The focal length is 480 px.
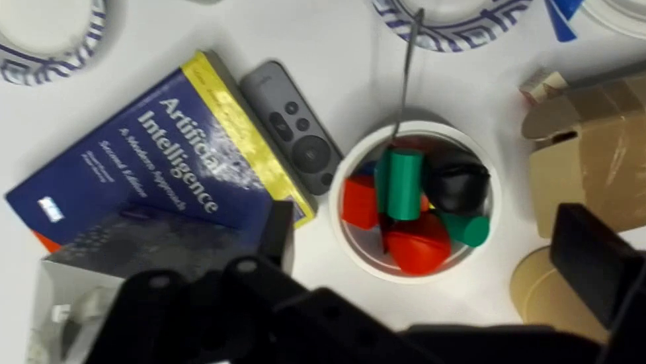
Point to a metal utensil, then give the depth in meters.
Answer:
(408, 61), 0.385 meters

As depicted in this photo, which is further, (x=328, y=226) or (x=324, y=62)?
(x=328, y=226)

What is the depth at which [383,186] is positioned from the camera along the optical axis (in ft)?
1.399

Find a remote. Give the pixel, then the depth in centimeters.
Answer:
(295, 122), 47.6 centimeters

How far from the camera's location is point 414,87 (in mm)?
467

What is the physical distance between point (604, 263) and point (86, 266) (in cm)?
31.9

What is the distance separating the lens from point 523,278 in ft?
1.637

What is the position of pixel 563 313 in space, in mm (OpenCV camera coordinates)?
(220, 120, 445)

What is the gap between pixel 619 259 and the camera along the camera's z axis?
125 mm

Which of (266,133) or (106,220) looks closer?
(106,220)

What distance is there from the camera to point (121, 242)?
386 millimetres

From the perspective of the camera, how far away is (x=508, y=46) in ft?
1.481

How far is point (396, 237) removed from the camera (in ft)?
1.430

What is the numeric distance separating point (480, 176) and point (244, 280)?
326 millimetres

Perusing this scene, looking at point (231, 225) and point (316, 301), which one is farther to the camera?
point (231, 225)

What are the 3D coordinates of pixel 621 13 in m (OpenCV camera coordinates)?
(0.269, -0.151, 0.426)

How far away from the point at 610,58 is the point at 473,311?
29.1 centimetres

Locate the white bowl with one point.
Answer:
(417,278)

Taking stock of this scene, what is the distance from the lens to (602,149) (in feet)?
1.305
